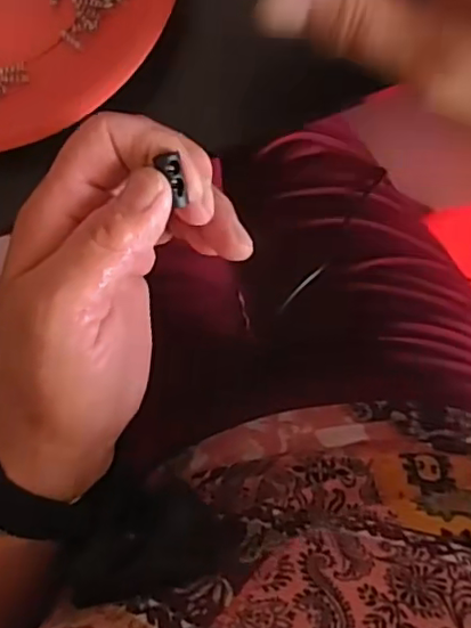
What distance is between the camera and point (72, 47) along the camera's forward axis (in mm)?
291

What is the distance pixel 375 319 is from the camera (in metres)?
0.492

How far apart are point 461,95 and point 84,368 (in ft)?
0.459

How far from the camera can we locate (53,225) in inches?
8.19

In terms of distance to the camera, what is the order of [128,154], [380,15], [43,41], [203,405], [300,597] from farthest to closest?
[203,405], [43,41], [300,597], [128,154], [380,15]

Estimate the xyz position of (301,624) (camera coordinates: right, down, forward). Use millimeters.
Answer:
(20, 98, 236)

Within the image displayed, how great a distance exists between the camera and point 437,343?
0.477 metres

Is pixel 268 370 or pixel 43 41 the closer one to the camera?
pixel 43 41

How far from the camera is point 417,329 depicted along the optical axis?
0.481 m

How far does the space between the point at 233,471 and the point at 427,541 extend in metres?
0.099

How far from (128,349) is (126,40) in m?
0.143

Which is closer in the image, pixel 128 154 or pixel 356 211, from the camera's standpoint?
pixel 128 154

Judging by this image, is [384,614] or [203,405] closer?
[384,614]

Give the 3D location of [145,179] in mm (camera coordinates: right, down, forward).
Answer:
(-29, -43, 205)

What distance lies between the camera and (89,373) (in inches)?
8.17

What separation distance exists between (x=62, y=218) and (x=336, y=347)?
0.321m

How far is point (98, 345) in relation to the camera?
8.11 inches

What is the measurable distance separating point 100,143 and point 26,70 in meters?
0.114

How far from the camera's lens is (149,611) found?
0.253 metres

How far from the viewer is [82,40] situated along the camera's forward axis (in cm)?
29.0

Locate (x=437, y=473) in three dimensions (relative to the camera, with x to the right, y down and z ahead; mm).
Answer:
(83, 65, 304)

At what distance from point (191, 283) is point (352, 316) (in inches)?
4.69

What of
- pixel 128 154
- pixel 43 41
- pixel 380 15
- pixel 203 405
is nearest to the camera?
pixel 380 15
